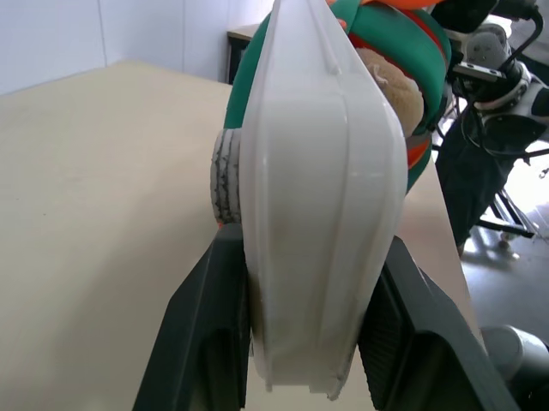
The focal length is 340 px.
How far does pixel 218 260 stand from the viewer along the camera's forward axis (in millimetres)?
68

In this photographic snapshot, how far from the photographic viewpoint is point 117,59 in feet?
2.395

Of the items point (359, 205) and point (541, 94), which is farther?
point (541, 94)

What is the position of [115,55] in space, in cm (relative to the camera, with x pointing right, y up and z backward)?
(-34.3, 32.8, -72.2)

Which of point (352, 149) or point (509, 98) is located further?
point (509, 98)

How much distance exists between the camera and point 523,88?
361 mm

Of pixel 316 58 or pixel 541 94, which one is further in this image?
pixel 541 94

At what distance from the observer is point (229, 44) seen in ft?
3.281

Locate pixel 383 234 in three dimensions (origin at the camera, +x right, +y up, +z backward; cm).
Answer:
(1.8, -0.5, -5.7)

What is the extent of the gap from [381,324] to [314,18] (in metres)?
0.077

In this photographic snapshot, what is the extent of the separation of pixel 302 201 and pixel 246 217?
0.035ft

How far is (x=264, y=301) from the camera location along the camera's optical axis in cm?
6.4

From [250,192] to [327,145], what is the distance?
0.049ft

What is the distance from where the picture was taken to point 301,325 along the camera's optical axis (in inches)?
2.67

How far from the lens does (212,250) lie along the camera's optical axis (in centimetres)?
7.2

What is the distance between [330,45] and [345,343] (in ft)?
0.215

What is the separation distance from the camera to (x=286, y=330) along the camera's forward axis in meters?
0.069

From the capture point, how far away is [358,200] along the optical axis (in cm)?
5.5

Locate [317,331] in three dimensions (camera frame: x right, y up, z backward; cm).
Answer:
(0.9, -2.6, -6.9)

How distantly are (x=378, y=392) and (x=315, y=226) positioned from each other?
3.6 cm
